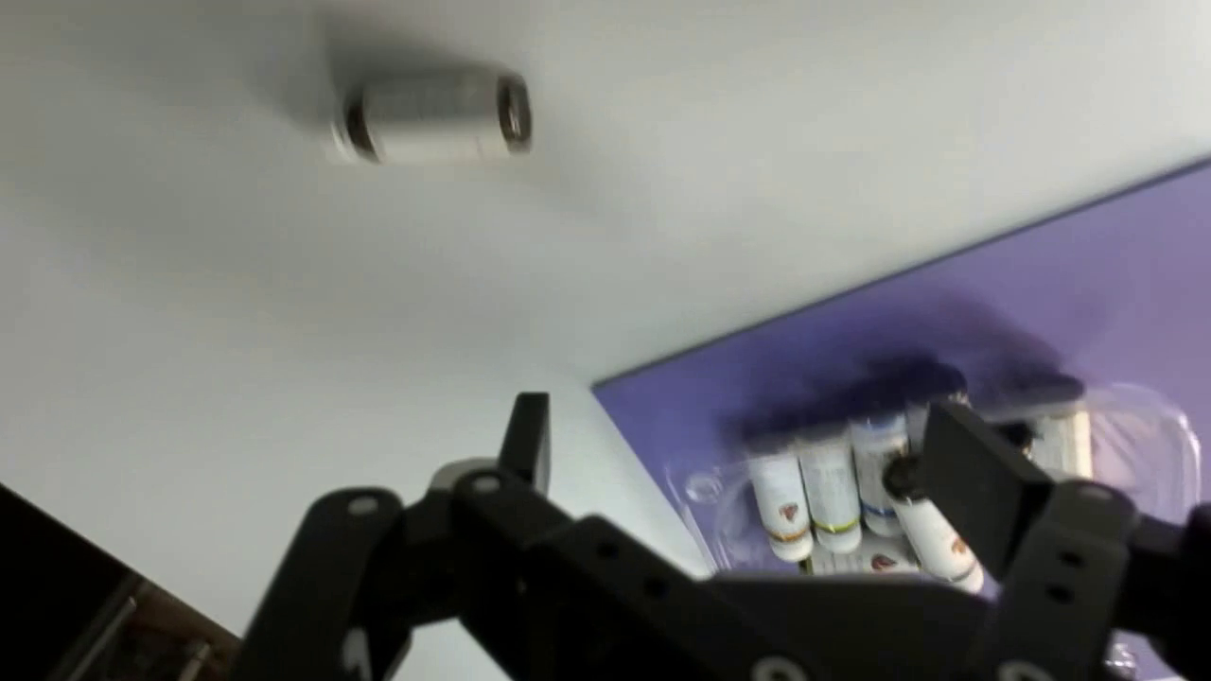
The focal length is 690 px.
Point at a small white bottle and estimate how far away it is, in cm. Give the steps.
Position in the image: (826, 460)
Edge pixels: (807, 494), (856, 486)
Span in pixels = sqrt((856 - 807)**2 + (494 - 486)**2) = 50 px
Physical span ~ 2.2 cm
Depth = focal length * physical span / span in pixels = 690 * 2.2 / 50 = 30.4 cm
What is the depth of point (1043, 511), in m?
0.114
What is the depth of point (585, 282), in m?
0.305
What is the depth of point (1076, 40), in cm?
22.3
